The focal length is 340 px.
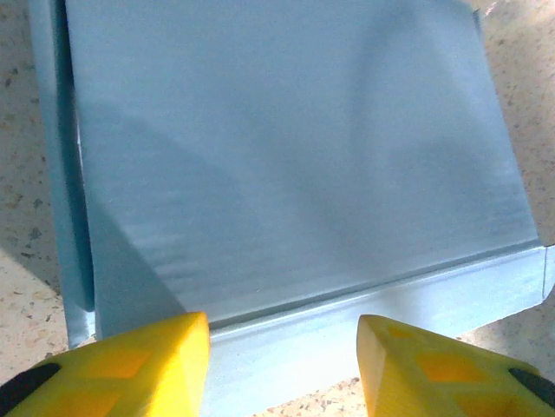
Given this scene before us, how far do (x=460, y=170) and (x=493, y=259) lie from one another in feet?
0.135

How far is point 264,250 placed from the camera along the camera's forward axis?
0.109 m

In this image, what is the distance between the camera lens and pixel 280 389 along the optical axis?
11.0cm

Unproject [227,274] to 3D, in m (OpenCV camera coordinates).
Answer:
(-0.015, 0.020, 0.103)

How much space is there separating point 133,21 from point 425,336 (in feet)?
0.406

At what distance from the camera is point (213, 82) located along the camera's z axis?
0.114 metres

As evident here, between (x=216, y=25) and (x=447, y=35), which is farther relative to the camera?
(x=447, y=35)

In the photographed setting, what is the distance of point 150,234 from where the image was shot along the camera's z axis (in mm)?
98

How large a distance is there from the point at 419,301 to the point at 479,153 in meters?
0.078

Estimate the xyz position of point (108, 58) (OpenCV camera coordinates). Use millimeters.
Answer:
(-52, -46, 103)

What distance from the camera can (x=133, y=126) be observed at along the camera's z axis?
10.2 cm

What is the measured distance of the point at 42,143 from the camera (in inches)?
4.83

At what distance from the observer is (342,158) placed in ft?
0.419

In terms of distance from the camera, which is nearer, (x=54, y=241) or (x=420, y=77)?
(x=54, y=241)

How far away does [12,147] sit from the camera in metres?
0.119

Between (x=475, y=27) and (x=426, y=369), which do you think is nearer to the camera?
(x=426, y=369)

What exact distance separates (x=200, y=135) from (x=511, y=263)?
0.146 meters

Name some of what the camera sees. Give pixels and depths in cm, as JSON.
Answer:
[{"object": "narrow strip", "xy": [373, 299], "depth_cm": 12.0}]
